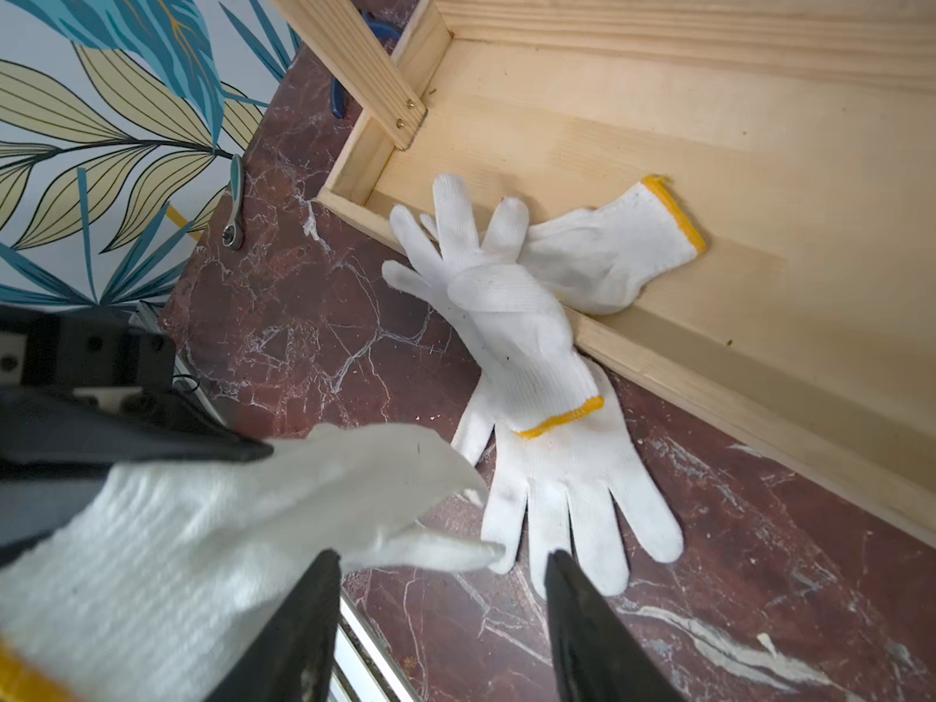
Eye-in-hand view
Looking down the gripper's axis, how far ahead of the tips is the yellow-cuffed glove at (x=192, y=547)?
Approx. 0.9in
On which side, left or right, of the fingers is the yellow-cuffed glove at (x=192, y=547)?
Left
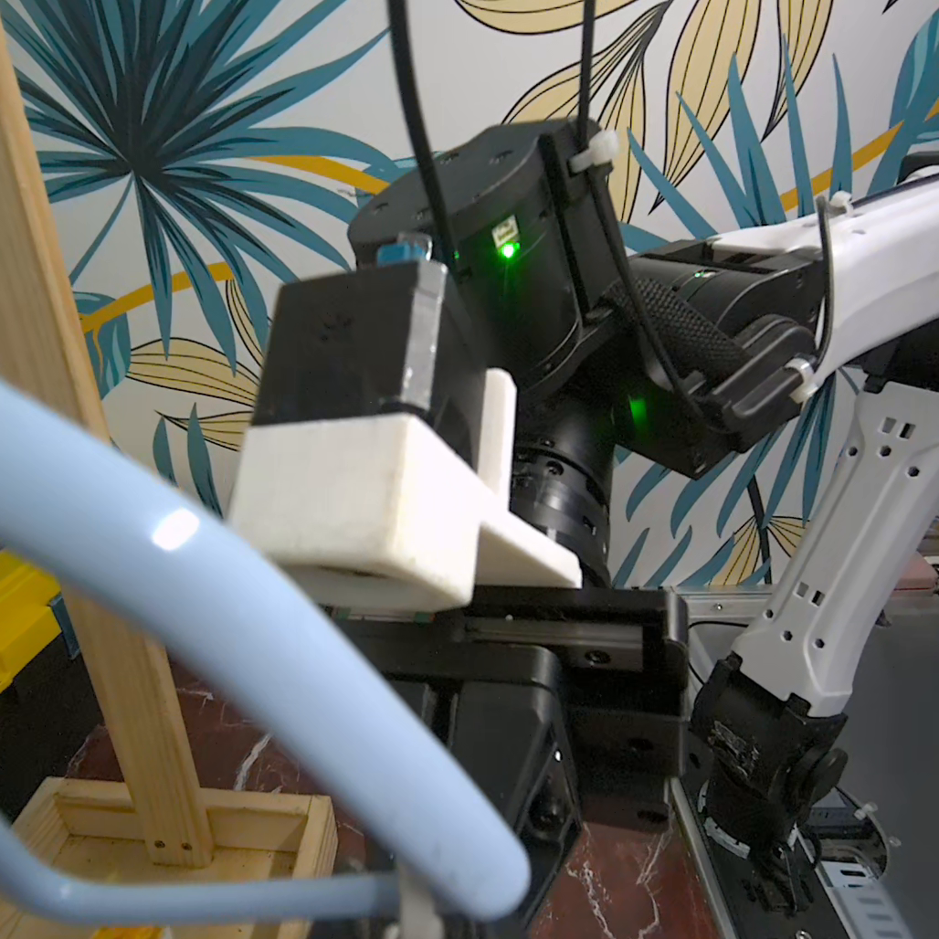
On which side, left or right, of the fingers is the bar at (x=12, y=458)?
Left
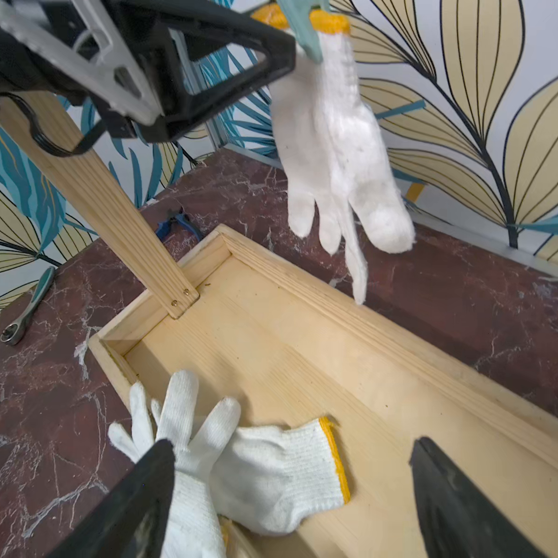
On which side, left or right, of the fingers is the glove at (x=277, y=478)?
Left
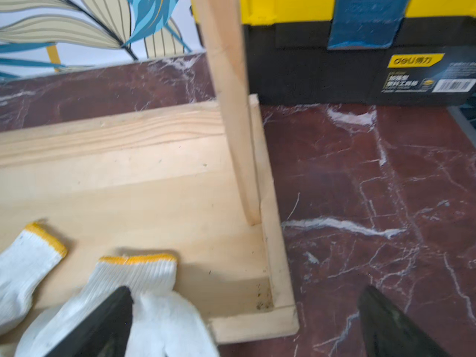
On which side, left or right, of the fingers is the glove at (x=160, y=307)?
Left
